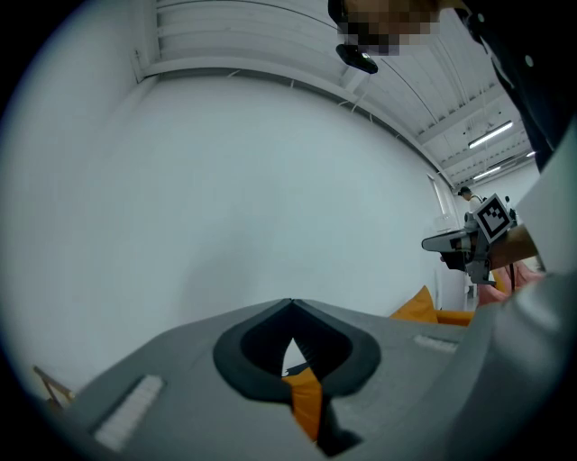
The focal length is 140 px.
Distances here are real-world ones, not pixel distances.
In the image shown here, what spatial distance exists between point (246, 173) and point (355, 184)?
2.226 ft

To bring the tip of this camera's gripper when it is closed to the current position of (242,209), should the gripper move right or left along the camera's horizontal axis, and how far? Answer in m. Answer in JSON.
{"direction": "left", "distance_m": 0.197}

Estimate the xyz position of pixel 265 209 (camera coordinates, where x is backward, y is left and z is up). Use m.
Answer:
(-0.573, 0.100, 0.092)

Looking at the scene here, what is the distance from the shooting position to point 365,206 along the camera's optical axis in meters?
0.799

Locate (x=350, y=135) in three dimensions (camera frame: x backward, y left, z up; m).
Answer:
(-0.977, -0.530, 0.827)

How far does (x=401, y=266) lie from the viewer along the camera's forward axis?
2.668ft

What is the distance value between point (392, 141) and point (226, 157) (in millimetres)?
2064

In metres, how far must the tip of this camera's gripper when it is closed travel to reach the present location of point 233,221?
0.475

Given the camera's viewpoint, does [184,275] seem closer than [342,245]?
Yes

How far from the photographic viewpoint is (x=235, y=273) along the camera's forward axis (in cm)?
47.7

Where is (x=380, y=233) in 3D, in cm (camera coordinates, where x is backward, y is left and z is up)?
(-79.2, -59.4, -1.9)

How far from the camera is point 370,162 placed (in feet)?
3.190

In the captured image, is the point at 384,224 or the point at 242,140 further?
the point at 384,224

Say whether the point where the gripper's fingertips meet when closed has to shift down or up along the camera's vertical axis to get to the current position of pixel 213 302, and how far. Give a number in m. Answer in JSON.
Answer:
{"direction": "down", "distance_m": 0.210}

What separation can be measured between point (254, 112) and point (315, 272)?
1.013 m

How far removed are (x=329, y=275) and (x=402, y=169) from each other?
1564mm

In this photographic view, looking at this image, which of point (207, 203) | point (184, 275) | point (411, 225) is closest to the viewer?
point (184, 275)

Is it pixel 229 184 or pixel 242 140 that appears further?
pixel 242 140

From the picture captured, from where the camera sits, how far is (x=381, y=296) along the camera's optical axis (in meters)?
0.683

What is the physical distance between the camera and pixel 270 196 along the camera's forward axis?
594 mm

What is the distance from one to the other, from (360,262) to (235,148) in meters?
0.882

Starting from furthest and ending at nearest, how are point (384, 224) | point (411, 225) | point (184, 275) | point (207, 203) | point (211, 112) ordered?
point (411, 225) → point (384, 224) → point (211, 112) → point (207, 203) → point (184, 275)

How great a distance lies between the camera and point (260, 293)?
487 millimetres

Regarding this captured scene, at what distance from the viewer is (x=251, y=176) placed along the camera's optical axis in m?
0.586

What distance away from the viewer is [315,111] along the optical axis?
2.991 ft

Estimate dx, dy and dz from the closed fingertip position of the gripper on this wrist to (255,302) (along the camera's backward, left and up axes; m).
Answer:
(-0.365, 0.135, -0.219)

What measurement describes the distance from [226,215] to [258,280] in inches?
11.18
